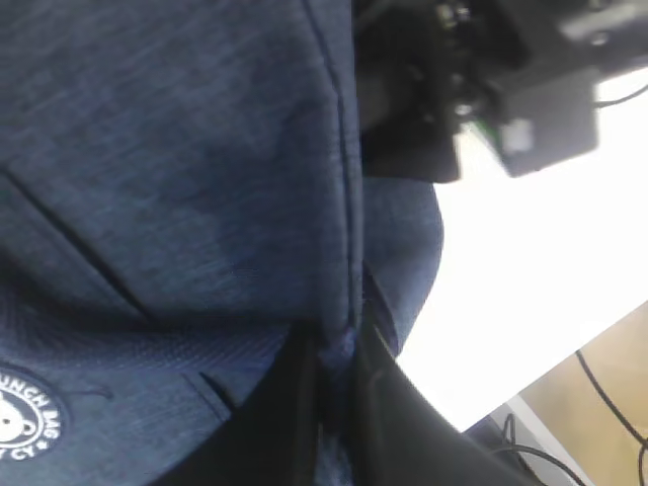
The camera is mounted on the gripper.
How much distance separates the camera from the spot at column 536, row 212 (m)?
around 0.365 m
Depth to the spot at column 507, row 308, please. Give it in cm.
around 36.1 cm
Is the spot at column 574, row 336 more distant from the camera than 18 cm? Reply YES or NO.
YES
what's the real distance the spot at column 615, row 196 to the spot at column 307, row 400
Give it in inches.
around 14.8 in
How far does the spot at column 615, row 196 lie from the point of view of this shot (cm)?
around 38.4 cm
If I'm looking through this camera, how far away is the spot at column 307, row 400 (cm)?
around 8.6 cm
